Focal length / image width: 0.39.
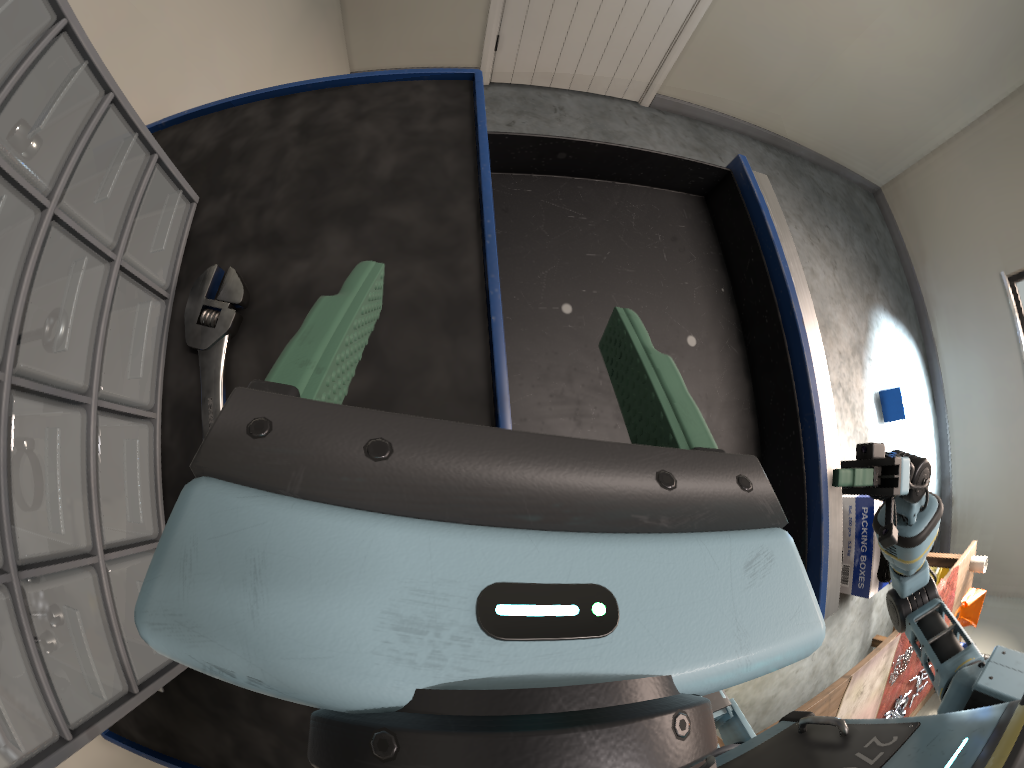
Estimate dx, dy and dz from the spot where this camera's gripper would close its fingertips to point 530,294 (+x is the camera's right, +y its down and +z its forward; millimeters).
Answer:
(25, -66, 270)

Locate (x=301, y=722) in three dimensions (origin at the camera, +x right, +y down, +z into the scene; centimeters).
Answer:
(-16.0, 25.8, 19.4)

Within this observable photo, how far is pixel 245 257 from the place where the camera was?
0.256 metres

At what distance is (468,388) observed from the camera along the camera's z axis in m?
0.266

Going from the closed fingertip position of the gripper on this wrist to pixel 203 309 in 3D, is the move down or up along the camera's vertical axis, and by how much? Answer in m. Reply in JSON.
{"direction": "up", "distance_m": 0.026}

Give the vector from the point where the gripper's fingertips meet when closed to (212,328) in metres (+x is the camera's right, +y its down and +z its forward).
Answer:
(-0.211, -0.010, 0.079)

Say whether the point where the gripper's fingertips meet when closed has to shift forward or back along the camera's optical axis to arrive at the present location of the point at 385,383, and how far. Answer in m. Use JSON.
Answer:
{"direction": "forward", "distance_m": 0.108}

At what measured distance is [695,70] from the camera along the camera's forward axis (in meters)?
1.387

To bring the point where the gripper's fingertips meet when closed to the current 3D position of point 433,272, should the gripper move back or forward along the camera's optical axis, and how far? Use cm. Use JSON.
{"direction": "forward", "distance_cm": 12.8}

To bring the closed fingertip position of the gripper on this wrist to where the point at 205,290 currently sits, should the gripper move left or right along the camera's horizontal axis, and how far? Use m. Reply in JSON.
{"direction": "left", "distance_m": 0.225}

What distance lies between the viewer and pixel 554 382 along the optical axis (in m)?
0.406

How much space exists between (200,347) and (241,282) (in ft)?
0.185

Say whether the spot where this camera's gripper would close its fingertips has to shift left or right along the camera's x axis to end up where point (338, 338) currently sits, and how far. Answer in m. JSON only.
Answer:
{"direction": "left", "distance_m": 0.040}

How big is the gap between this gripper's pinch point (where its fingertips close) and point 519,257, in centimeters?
29.9

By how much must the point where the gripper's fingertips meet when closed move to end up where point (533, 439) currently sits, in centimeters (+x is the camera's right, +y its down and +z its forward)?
(0.9, 4.0, -8.1)

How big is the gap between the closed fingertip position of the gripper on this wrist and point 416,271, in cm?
15.1

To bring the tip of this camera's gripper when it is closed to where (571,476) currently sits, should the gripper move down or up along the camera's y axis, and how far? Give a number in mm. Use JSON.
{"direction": "down", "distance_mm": 45}

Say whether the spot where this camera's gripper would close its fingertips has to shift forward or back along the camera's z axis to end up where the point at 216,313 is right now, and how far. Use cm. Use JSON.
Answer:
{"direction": "forward", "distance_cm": 8.2}

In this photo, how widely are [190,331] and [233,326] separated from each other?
38 mm

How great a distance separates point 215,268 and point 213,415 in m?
0.112
